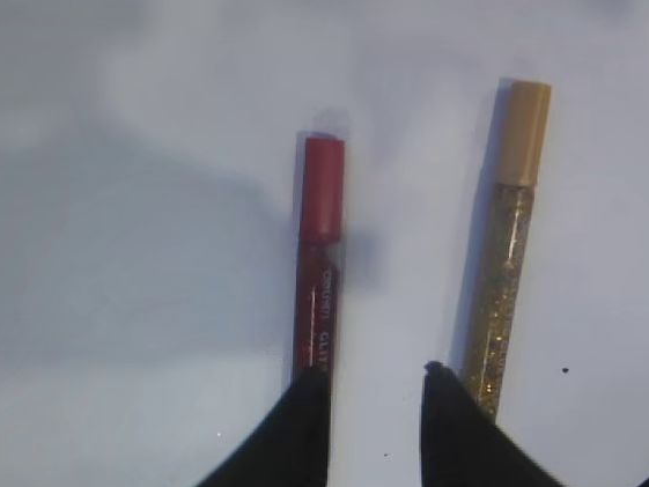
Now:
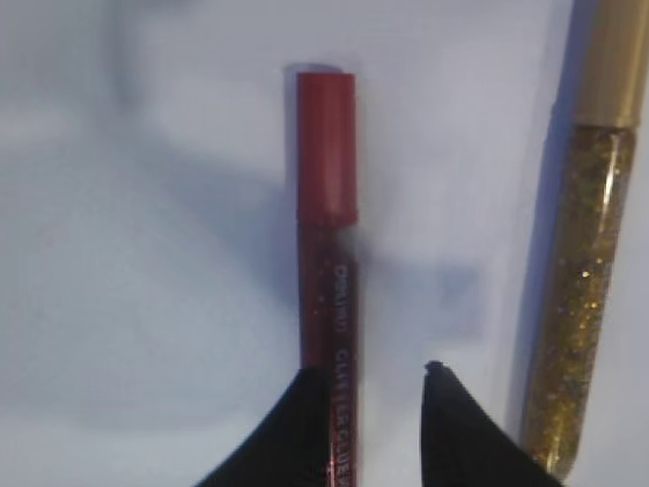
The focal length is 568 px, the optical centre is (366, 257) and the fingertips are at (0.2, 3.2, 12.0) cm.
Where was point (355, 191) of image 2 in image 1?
[341, 220]
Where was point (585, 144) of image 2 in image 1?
[500, 195]
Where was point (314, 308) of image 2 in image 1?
[306, 300]
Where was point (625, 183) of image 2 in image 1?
[526, 225]
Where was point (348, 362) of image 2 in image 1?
[328, 341]
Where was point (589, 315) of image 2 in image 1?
[502, 316]
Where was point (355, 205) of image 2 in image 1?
[340, 229]
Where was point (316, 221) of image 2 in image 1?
[311, 239]
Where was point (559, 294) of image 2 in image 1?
[482, 300]
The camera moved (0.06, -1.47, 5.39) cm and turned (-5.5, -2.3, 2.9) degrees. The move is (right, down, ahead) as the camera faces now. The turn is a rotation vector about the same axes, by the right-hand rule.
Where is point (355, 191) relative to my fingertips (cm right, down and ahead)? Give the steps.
In image 1: (341, 220)
Lens distortion: small
With the camera's turn undone = (341, 220) rotated by (5.5, 2.3, -2.9) degrees = (360, 166)
Shift in y = 166 - 191 = -25 px
Pixels from centre = 166 - 257 = -91 px
Depth = (focal length × move down - pixels from centre × move ahead) / shift = (568 × (-1.47) - (-91) × 5.39) / (-25) = (-834.96 - (-490.49)) / (-25) = -344.47 / (-25) = 13.8 cm
Right of the camera = (x - centre x) × depth / focal length = (355 - 366) × 13.8 / 568 = -0.3 cm
Down from the camera = (y - centre y) × depth / focal length = (191 - 257) × 13.8 / 568 = -1.6 cm
Offset = (right, down, depth) - fingertips = (-0.3, -1.6, 13.8) - (0.2, 3.2, 12.0) = (-0.5, -4.8, 1.8) cm
Is that point where the fingertips would close? no
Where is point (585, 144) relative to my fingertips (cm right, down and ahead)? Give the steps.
In image 1: (500, 195)
Lens distortion: small
With the camera's turn undone = (500, 195) rotated by (5.5, 2.3, -2.9) degrees = (522, 131)
Shift in x = 522 - 585 = -63 px
Pixels from centre = 522 - 366 = 156 px
Depth = (focal length × move right - pixels from centre × move ahead) / shift = (568 × 0.06 - 156 × 5.39) / (-63) = (34.08 - 840.84) / (-63) = -806.76 / (-63) = 12.8 cm
Right of the camera = (x - centre x) × depth / focal length = (585 - 366) × 12.8 / 568 = 4.9 cm
Down from the camera = (y - centre y) × depth / focal length = (144 - 257) × 12.8 / 568 = -2.5 cm
Offset = (right, down, depth) - fingertips = (4.9, -2.5, 12.8) - (0.2, 3.2, 12.0) = (4.7, -5.7, 0.8) cm
Is that point where the fingertips would close? no
